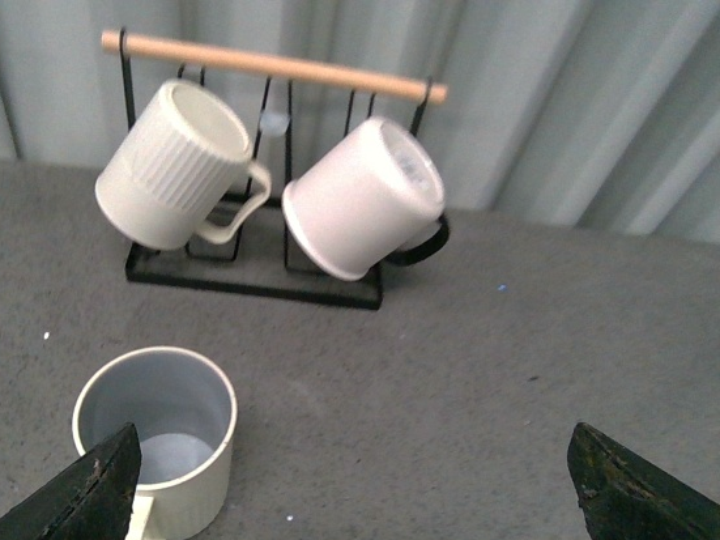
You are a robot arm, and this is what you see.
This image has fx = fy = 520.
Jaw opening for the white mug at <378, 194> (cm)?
11.7 cm.
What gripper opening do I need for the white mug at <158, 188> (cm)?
10.4 cm.
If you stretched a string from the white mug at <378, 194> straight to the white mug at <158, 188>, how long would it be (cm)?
14.9 cm.
